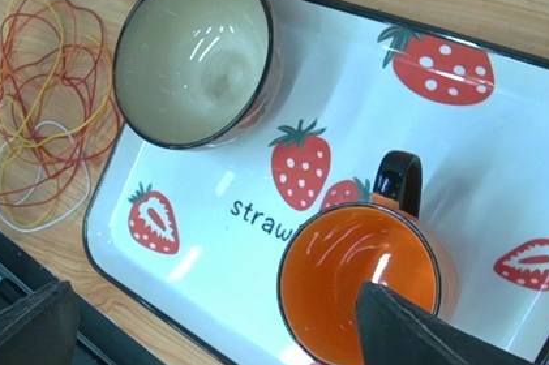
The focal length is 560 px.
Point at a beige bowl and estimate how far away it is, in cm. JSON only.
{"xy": [198, 60], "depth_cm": 43.5}
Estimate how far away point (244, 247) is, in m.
0.426
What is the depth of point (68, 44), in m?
0.541
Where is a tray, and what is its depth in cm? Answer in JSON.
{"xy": [539, 140], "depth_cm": 33.0}
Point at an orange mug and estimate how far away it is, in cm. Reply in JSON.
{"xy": [361, 243], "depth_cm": 35.0}
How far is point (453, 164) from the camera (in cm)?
35.4
